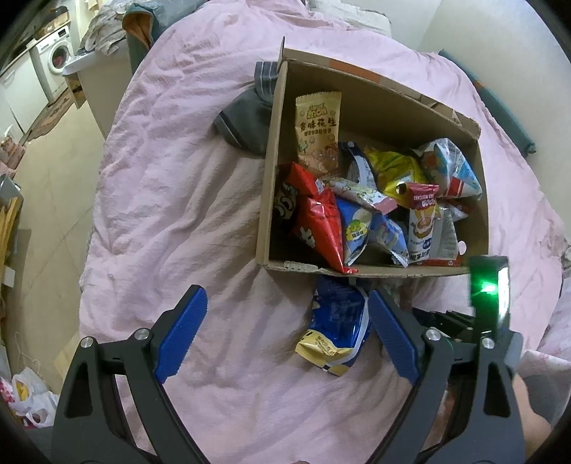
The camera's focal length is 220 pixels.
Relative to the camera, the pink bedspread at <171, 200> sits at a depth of twenty-three centimetres.
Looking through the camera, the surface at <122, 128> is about twenty-two centimetres away.
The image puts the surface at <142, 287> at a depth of eighteen centimetres.
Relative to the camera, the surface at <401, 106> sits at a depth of nineteen centimetres.
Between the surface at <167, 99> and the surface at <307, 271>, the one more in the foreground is the surface at <307, 271>.
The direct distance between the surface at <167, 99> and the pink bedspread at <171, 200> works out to nineteen centimetres.
